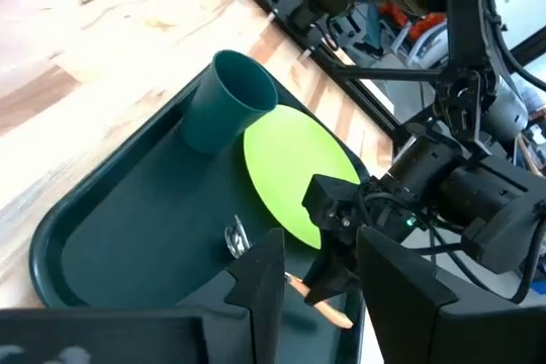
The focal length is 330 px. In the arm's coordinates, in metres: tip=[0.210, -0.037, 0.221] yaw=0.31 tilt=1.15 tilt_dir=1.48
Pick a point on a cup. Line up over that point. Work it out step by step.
Cup: pixel (213, 126)
Going straight down, the gripper lands at: (106, 347)
Offset right in the picture ≈ 0.025 m
Offset up in the picture ≈ 0.212 m
Picture right, in the arm's axes = (cos(yaw), sin(yaw)) = (cos(0.31), sin(0.31)) = (0.952, 0.305)
Picture up, in the arm's axes = (-sin(yaw), cos(yaw)) = (-0.305, 0.952)
Move = offset right × picture right + offset up × picture up = 0.025 × (0.952, 0.305) + 0.212 × (-0.305, 0.952) = (-0.041, 0.209) m
New position = tip + move = (0.210, -0.037) + (-0.041, 0.209) = (0.169, 0.172) m
Length of the move = √((-0.041)² + 0.209²) = 0.213 m
Lined up before moving (within 0.02 m)? 0.213 ≥ 0.02, so no
